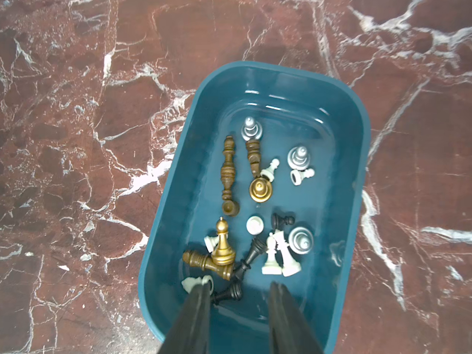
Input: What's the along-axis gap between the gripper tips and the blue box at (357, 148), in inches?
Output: 5.7 in
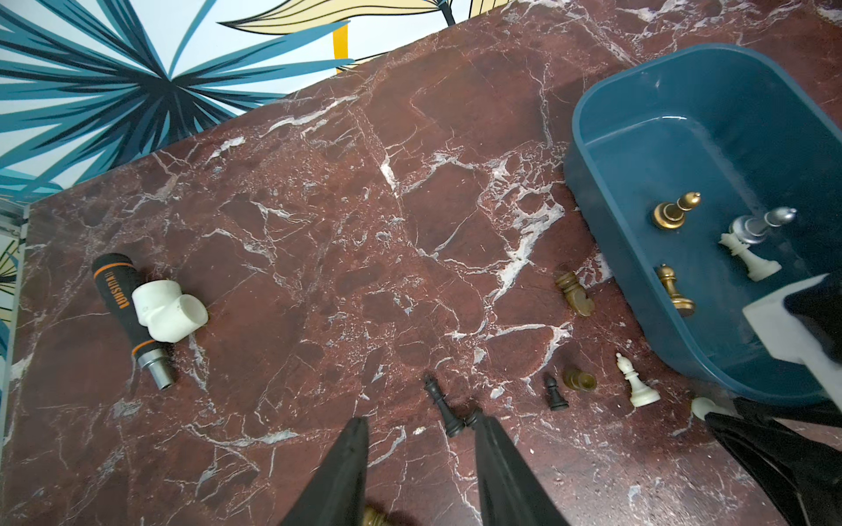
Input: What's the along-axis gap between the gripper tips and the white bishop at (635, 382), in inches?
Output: 4.1 in
